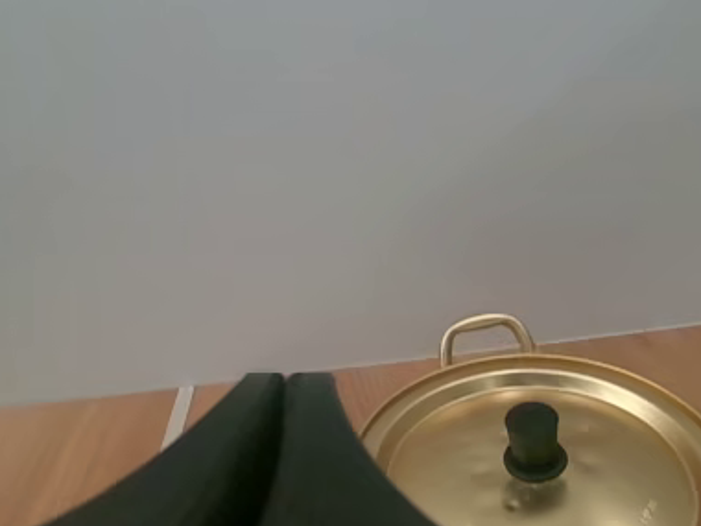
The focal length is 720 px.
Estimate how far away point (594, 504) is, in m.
0.294
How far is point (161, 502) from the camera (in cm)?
7.3
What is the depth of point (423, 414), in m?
0.371
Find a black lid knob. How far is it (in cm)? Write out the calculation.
Pixel: (534, 456)
Endpoints: (535, 403), (535, 480)
Span in the image = 480 - 403 = 77 px
Actual span ~ 3.3 cm
Depth = focal length * actual span / span in the image = 720 * 3.3 / 77 = 30.9 cm
